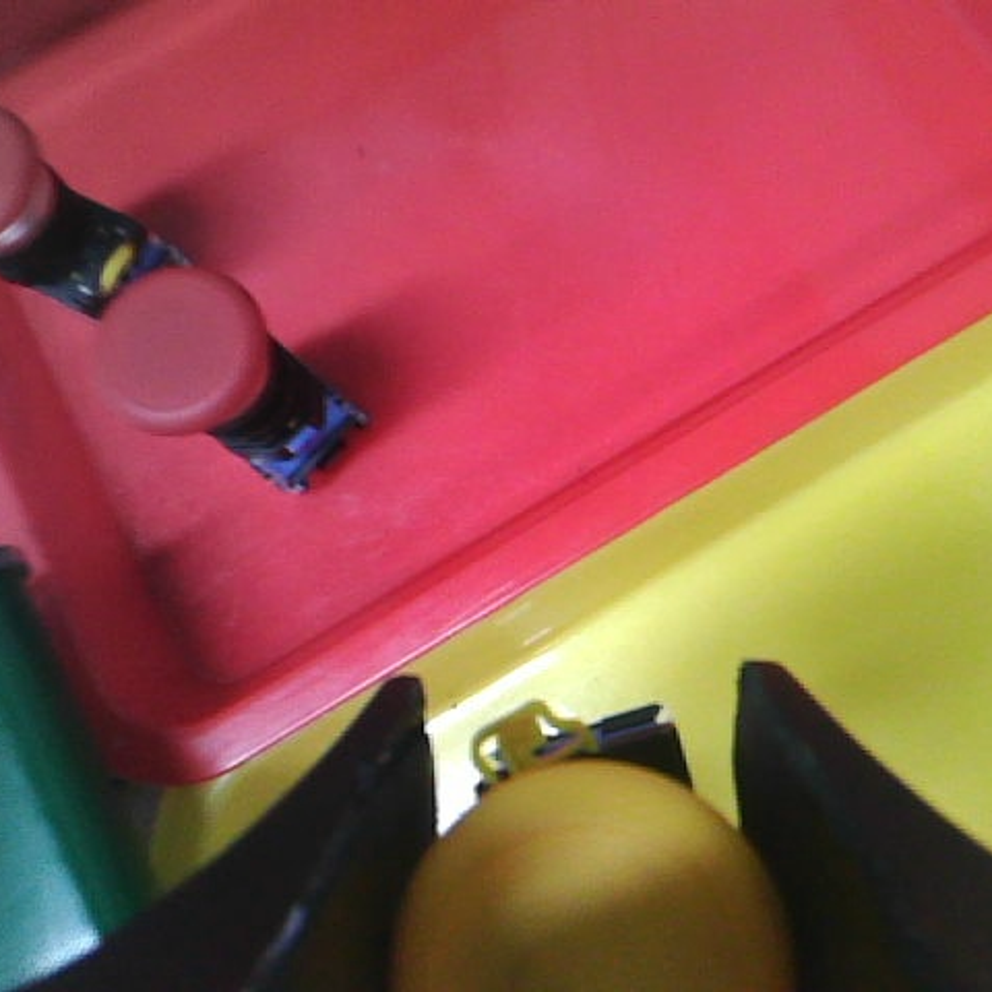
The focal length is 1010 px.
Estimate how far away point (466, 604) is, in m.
0.248
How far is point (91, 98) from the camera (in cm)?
32.8
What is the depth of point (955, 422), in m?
0.274
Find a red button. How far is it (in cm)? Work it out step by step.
Pixel: (182, 346)
Endpoints: (98, 351), (269, 351)
Apparent size = 269 - 98 = 171 px
True size: about 3.6 cm
Depth = focal length * true size / apparent size = 1010 * 3.6 / 171 = 21.3 cm
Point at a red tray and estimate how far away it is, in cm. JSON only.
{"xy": [596, 242], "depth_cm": 29.9}
